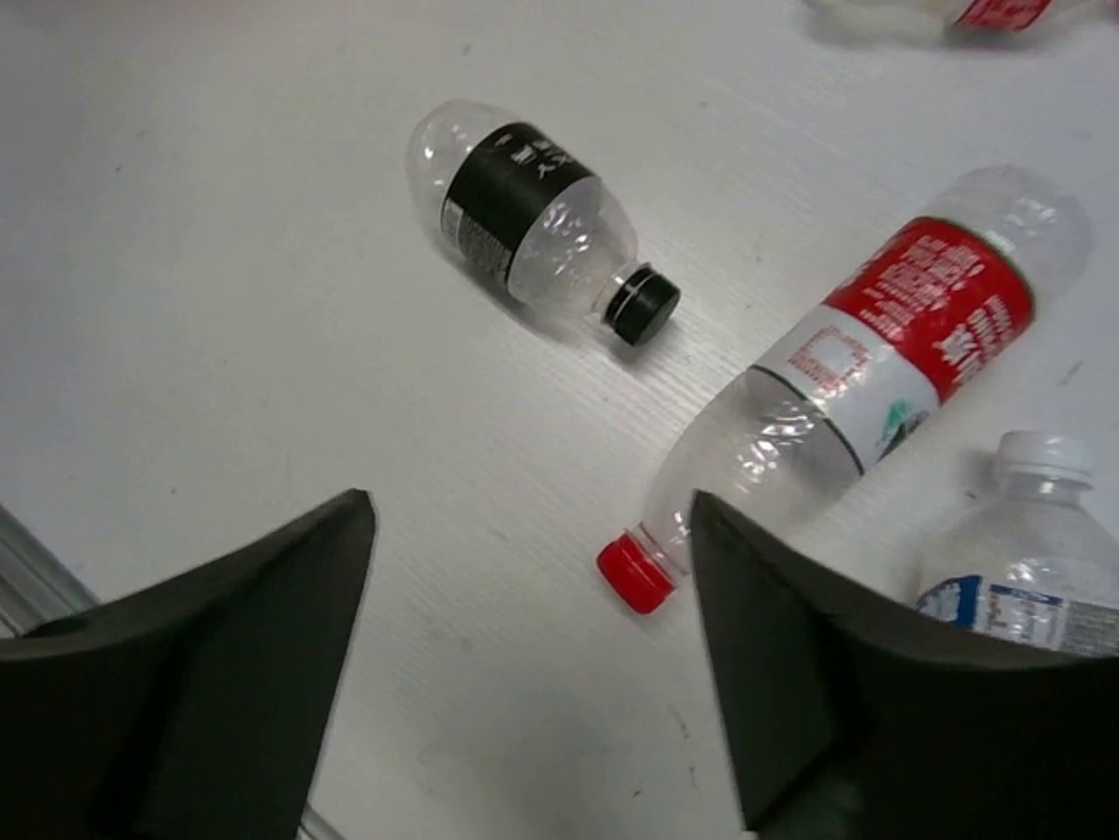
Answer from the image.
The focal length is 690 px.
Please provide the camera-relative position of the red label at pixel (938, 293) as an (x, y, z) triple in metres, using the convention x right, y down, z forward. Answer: (0.138, -0.050, 0.248)
